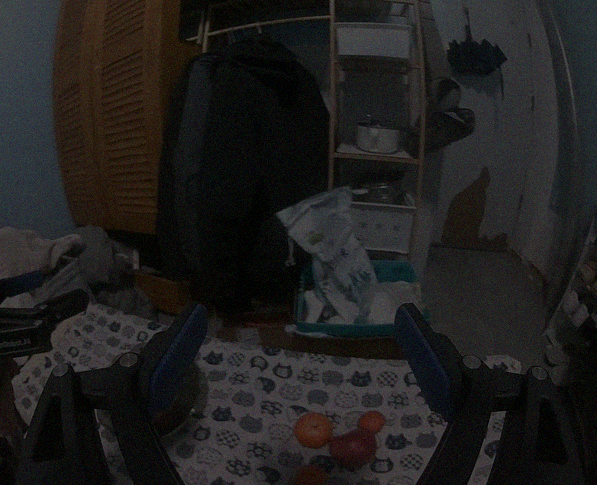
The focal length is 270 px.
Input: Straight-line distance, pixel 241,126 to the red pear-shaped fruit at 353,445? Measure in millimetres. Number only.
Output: 718
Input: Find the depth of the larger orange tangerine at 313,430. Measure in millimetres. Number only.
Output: 335
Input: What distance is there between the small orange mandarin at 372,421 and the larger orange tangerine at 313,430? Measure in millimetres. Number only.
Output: 99
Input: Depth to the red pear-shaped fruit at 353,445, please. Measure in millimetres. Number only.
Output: 297
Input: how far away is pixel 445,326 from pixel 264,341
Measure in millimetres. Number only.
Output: 806
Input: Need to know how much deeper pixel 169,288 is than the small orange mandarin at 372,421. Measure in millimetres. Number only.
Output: 646
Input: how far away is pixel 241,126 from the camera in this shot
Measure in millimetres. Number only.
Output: 635
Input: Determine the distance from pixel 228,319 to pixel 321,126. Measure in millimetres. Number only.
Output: 800
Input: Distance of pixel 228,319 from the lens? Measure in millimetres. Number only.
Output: 989
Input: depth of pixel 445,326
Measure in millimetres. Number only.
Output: 1045
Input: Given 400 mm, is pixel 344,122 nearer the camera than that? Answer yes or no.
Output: No.
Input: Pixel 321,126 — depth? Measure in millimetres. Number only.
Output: 879
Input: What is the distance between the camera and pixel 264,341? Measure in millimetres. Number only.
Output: 865
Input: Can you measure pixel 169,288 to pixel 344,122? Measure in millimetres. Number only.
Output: 990
